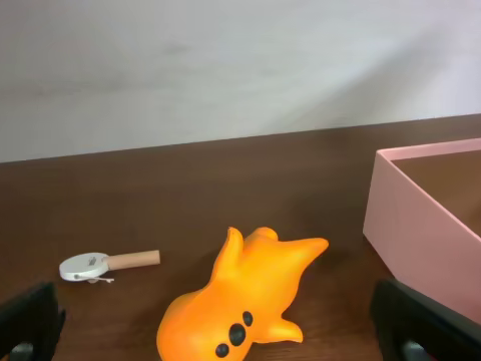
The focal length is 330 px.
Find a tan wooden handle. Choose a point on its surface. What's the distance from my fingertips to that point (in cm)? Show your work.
Where the fingertips would meet: pixel (216, 296), depth ≈ 9.5 cm
Tan wooden handle: pixel (141, 259), depth ≈ 34.1 cm
Ahead = object depth − fingertip depth = 34.1 − 9.5 = 24.6 cm
Right of the fingertips ≈ -8.1 cm
Down from the fingertips ≈ 4.8 cm
Distance = √(ahead² + right² + down²) = √(24.6² + (-8.1)² + 4.8²) = 26.3 cm
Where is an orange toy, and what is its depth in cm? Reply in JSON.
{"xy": [221, 317], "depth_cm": 21.4}
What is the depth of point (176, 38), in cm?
53.2
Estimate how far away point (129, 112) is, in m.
0.59
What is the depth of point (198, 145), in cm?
60.8
